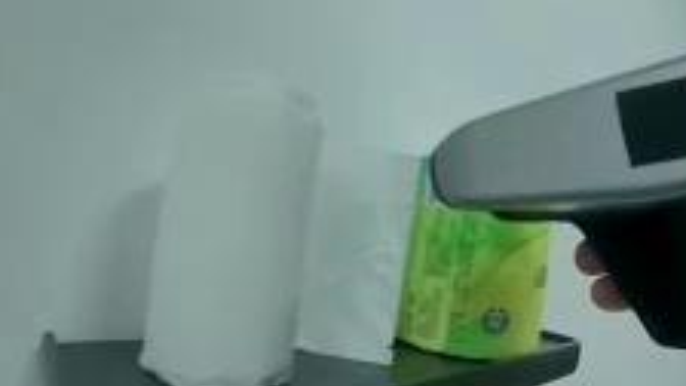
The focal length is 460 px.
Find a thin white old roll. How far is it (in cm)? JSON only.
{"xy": [225, 307], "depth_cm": 14.3}
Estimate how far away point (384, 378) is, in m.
0.176
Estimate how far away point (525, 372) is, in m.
0.227
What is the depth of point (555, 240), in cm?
43.6
